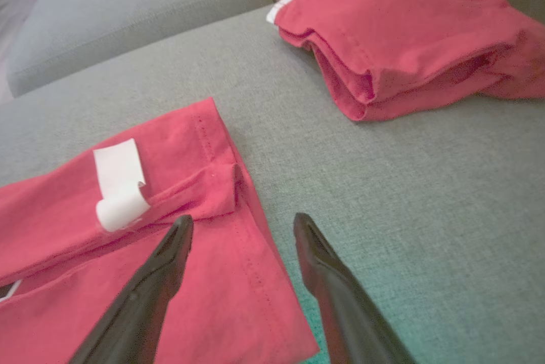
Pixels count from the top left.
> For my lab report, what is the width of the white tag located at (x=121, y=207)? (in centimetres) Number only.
2.7
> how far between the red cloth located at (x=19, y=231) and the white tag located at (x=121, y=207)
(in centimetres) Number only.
7.6
